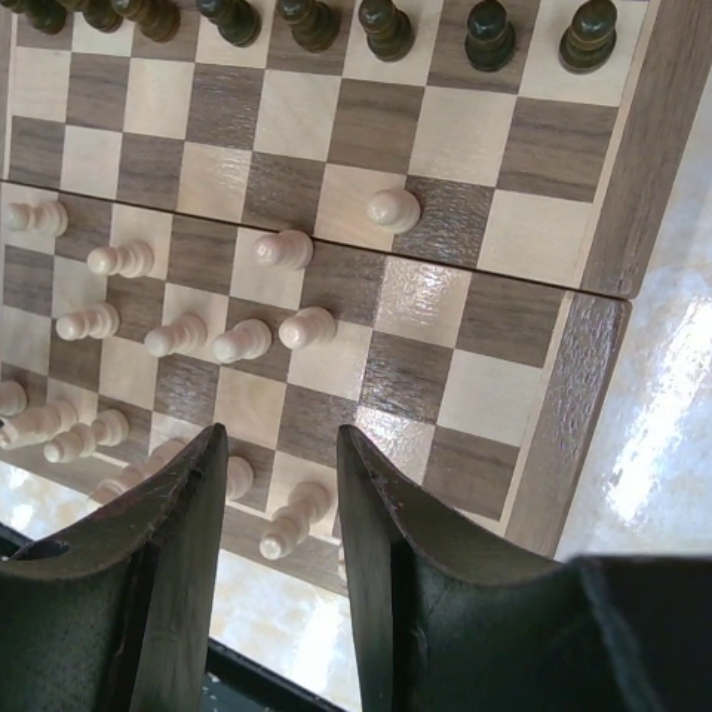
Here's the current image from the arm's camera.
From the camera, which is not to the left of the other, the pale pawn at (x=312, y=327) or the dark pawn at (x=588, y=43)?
the dark pawn
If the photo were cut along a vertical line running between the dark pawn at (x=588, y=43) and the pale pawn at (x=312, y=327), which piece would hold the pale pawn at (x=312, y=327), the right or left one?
left
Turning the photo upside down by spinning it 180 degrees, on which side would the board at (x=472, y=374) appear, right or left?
left
